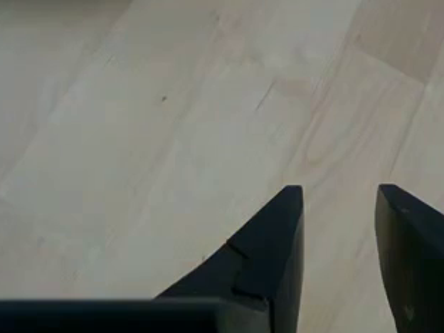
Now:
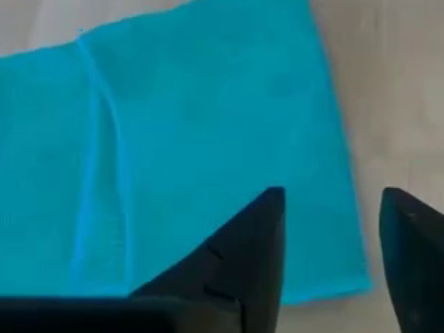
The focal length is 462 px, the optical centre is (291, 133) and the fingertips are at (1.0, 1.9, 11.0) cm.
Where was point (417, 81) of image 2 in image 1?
[309, 19]
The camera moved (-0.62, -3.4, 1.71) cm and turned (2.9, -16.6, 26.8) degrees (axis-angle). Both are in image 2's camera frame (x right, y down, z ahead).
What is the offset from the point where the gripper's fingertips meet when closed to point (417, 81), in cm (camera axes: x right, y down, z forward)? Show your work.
In image 1: (309, 19)
Lens distortion: small
With the camera's turn undone = (309, 19) rotated by (-2.9, 16.6, -26.8) degrees = (391, 12)
Disparity in y = 12 - 81 = -69 px
Pixels from centre = 12 - 133 = -121 px
Depth = (focal length * move down - pixels from centre * move ahead) / disparity = (462 * (-3.4) - (-121) * 1.71) / (-69) = (-1570.8 - (-206.91)) / (-69) = -1363.89 / (-69) = 19.8 cm
Right of the camera = (x - centre x) * depth / focal length = (417 - 291) * 19.8 / 462 = 5.4 cm
Down from the camera = (y - centre y) * depth / focal length = (81 - 133) * 19.8 / 462 = -2.2 cm
Offset = (right, down, depth) - fingertips = (5.4, -2.2, 19.8) - (1.0, 1.9, 11.0) = (4.4, -4.1, 8.8) cm
If I closed now, would that point be between the fingertips? no
